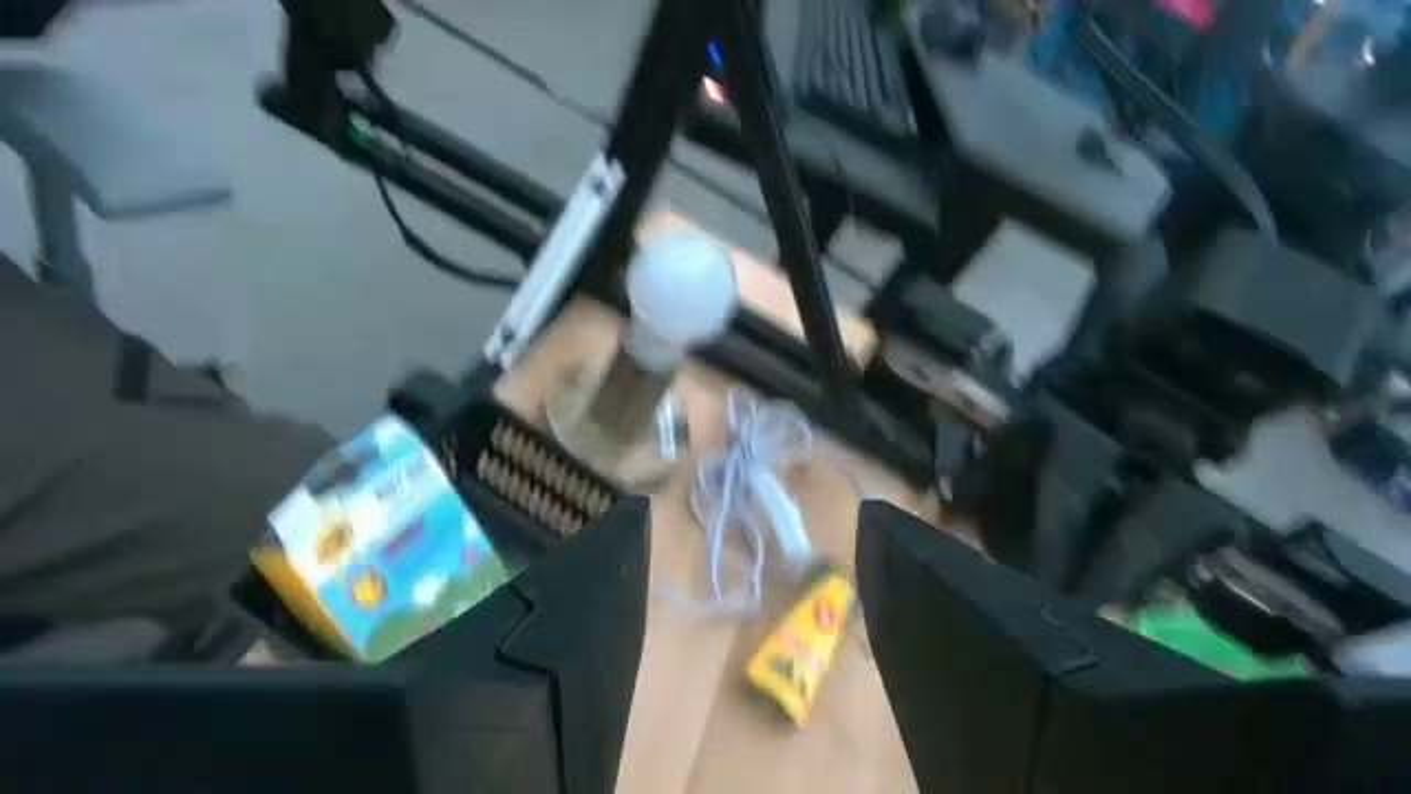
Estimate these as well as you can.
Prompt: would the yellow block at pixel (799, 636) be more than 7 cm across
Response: No.

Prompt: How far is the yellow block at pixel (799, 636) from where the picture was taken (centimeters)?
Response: 39.3 cm.

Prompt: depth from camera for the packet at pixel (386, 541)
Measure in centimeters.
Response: 28.1 cm.

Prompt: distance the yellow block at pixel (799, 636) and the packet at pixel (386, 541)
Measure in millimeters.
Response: 223 mm.

